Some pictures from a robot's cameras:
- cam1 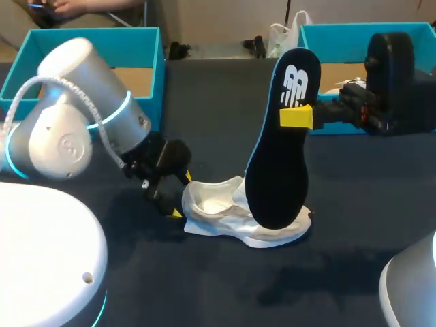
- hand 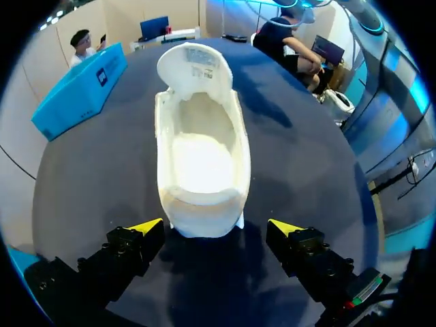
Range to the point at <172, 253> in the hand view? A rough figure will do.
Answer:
16 cm
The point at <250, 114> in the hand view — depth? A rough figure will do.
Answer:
27 cm
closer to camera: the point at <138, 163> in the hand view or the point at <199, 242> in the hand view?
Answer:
the point at <199, 242> in the hand view
